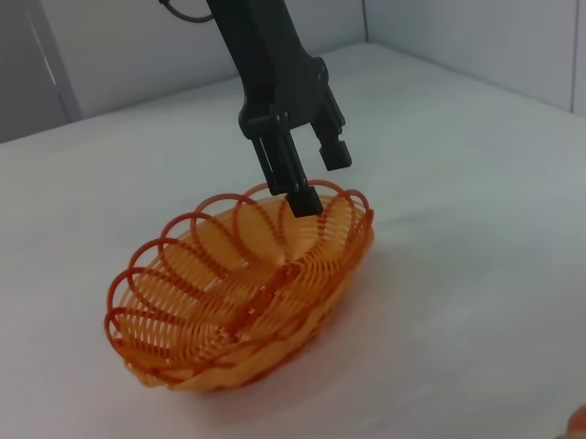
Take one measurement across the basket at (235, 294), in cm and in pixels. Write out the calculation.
Real span ≈ 18.4 cm
Opposite edges: (125, 361), (366, 200)
Span in pixels = √((366 - 125)² + (361 - 200)²) = 290 px
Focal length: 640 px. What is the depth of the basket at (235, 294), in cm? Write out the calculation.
Depth = focal length × real span / span in pixels = 640 × 18.4 / 290 = 40.6 cm
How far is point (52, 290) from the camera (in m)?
0.46
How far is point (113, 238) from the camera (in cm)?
50.9
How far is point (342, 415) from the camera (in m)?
0.32
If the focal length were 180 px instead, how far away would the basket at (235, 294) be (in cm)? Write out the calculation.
Depth = focal length × real span / span in pixels = 180 × 18.4 / 290 = 11.4 cm
